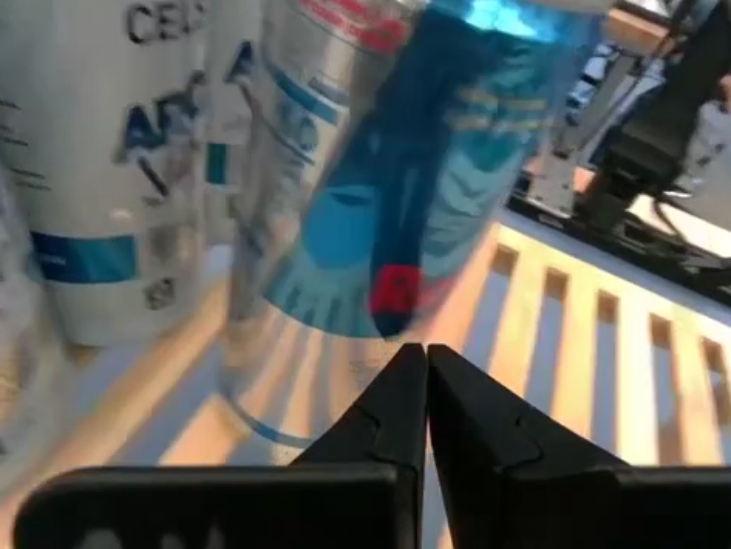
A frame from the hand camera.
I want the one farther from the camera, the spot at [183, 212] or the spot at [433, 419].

That's the spot at [183, 212].

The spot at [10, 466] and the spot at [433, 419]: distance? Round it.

Estimated: 4 inches.

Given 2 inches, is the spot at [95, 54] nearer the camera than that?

No

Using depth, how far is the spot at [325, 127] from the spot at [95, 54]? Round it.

2 inches

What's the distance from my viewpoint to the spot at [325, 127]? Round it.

I'd say 3 inches.

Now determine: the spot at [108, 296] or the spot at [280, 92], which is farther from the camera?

I'd go with the spot at [108, 296].

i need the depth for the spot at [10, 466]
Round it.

About 5 inches.

